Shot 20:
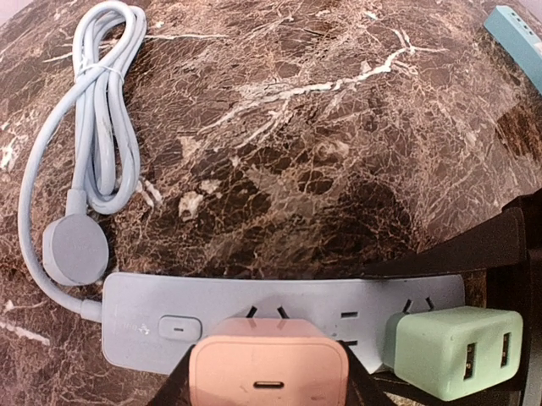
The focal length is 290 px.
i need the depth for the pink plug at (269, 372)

approximately 6.7 cm

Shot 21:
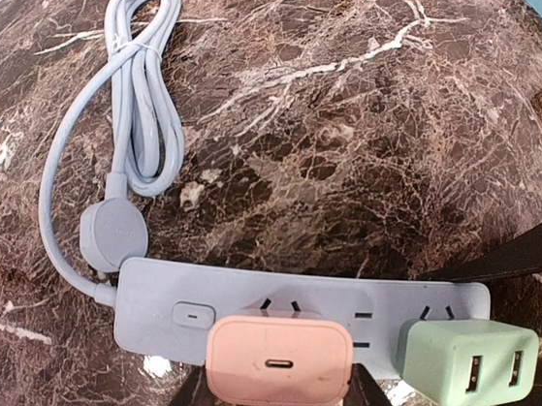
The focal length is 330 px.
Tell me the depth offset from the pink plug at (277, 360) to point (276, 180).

approximately 8.9 cm

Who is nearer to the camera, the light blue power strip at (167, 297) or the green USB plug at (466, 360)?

the green USB plug

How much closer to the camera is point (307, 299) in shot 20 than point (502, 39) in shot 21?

9.2 cm

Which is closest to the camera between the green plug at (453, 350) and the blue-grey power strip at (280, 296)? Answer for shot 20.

the green plug

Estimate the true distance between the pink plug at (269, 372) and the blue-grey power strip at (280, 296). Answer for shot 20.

approximately 4.9 cm

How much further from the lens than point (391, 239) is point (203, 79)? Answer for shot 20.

approximately 2.8 cm

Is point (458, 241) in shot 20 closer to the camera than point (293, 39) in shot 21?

yes

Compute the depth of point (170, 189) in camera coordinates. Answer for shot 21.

approximately 17.8 cm

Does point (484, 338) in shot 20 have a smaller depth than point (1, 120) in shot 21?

yes

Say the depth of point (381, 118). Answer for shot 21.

approximately 18.6 cm

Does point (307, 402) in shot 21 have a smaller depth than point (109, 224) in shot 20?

yes

